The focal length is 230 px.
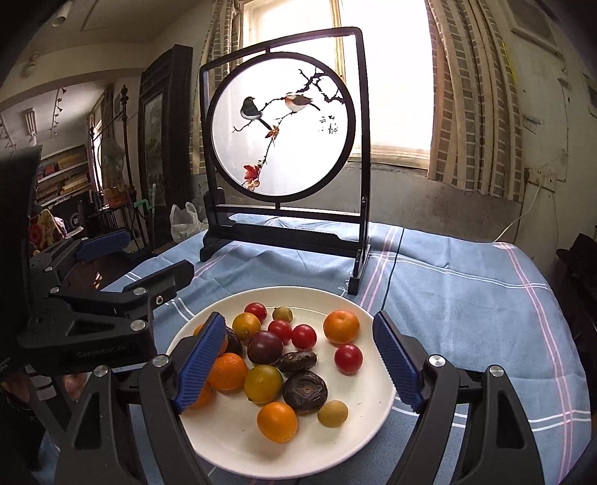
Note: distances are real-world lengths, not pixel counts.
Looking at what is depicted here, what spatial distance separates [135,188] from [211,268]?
75.52 inches

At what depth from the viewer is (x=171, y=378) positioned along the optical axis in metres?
0.063

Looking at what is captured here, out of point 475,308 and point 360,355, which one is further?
point 475,308

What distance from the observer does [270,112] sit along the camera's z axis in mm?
359

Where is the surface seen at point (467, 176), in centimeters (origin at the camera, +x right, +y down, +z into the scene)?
(59.6, -27.6, 62.5)

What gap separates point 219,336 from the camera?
0.105m

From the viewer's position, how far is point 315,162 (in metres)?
0.380

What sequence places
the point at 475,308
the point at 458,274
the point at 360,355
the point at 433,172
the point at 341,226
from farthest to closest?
1. the point at 433,172
2. the point at 341,226
3. the point at 458,274
4. the point at 475,308
5. the point at 360,355

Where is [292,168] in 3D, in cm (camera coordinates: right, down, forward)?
(-1.3, -15.6, 39.8)

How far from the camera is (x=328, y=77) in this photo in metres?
0.303

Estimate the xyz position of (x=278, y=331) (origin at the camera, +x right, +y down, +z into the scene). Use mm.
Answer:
(-25, 91, 259)

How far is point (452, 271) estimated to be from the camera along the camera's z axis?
1.288ft

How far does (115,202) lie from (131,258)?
90.9cm

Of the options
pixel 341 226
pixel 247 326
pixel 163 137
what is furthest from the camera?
pixel 163 137

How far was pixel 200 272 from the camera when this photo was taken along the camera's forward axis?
0.433 m

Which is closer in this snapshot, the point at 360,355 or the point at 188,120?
the point at 360,355

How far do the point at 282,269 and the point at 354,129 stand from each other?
28.9 cm

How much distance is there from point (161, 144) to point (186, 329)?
5.023 ft

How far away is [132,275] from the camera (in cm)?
41.3

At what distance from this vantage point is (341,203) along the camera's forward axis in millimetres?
1106

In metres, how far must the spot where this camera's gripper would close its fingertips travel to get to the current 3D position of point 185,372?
0.076

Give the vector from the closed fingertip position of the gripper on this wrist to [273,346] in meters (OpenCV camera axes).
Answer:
(-0.030, 0.061, 0.101)

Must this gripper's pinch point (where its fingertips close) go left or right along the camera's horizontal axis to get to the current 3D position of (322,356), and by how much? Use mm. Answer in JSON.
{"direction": "right", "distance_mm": 26}

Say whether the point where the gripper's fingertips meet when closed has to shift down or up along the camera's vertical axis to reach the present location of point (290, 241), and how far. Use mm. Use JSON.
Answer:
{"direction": "up", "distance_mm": 62}

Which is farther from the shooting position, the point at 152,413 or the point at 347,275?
the point at 347,275

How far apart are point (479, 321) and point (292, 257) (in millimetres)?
376

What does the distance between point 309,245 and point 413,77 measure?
3.157ft
